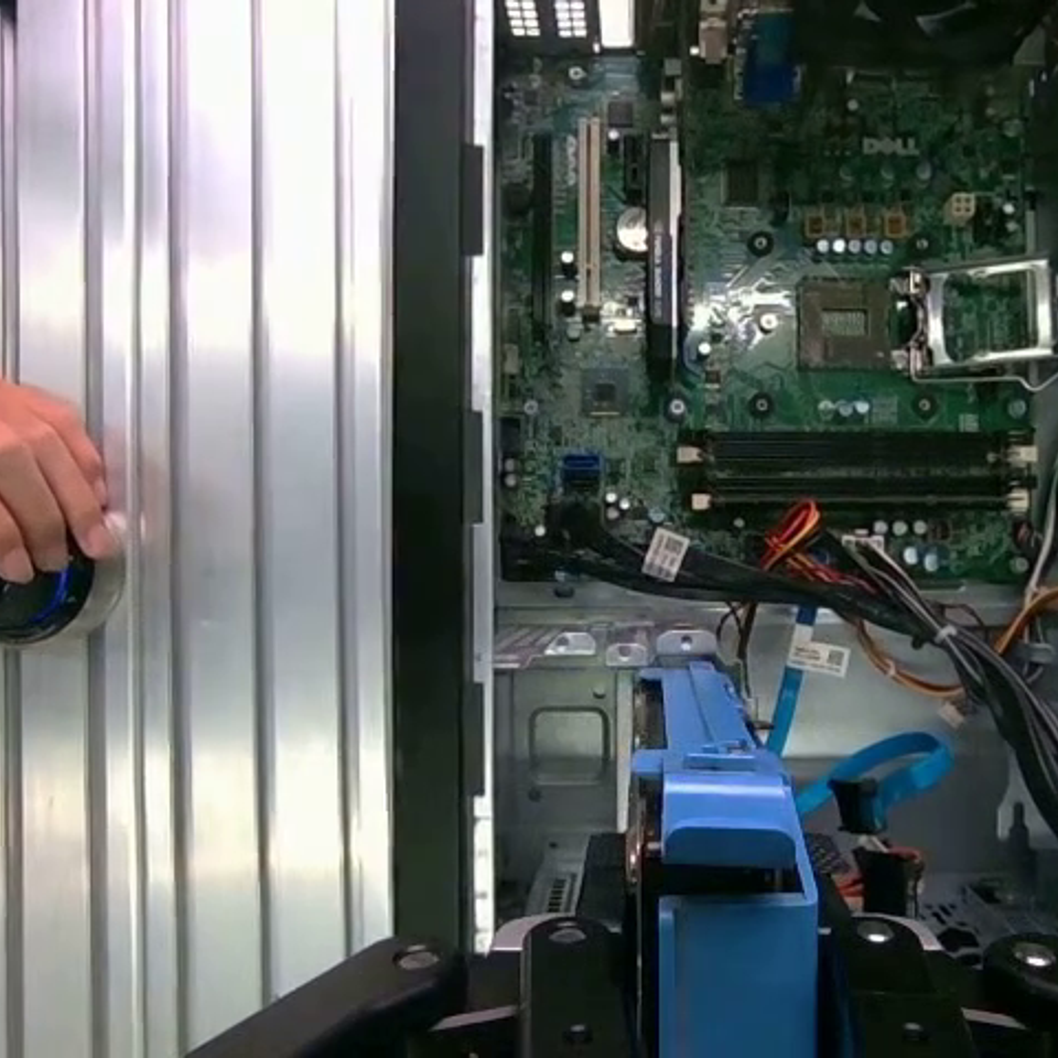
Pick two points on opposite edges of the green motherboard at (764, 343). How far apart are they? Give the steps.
Actual size ≈ 19.7 cm
Edge pixels: (763, 530), (767, 107)
Apparent size = sqrt((767 - 763)^2 + (530 - 107)^2) = 423 px
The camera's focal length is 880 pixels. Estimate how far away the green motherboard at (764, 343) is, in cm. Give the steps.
Depth = focal length * actual size / apparent size = 880 * 19.7 / 423 = 41.0 cm
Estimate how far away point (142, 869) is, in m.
0.41
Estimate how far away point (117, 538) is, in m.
0.41
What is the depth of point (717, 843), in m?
0.11
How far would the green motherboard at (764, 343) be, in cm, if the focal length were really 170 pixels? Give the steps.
Depth = focal length * actual size / apparent size = 170 * 19.7 / 423 = 7.9 cm
